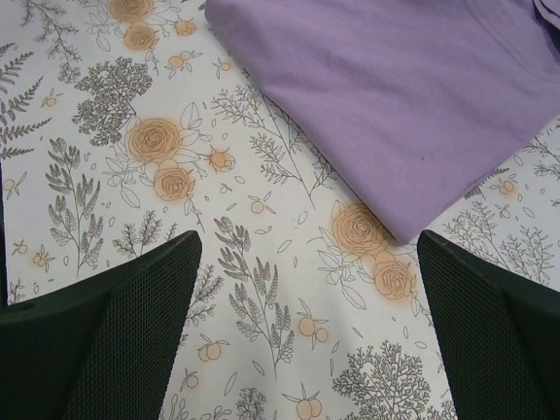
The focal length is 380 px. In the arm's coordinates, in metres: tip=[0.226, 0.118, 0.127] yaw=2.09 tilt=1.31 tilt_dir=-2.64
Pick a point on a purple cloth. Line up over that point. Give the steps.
Purple cloth: at (420, 65)
Spot straight below the gripper: (295, 293)
Error right in the picture ≈ 0.097 m
Error up in the picture ≈ 0.182 m
Picture right, in the arm's axes = (cos(yaw), sin(yaw)) = (cos(2.09), sin(2.09)) = (-0.496, 0.868)
Picture up, in the arm's axes = (-sin(yaw), cos(yaw)) = (-0.868, -0.496)
Move = error right × picture right + error up × picture up = 0.097 × (-0.496, 0.868) + 0.182 × (-0.868, -0.496) = (-0.206, -0.006) m
Goal = tip + move = (0.226, 0.118) + (-0.206, -0.006) = (0.020, 0.112) m
Distance to move = √((-0.206)² + (-0.006)²) = 0.206 m
Lined up already (within 0.02 m)? 0.206 ≥ 0.02, so no
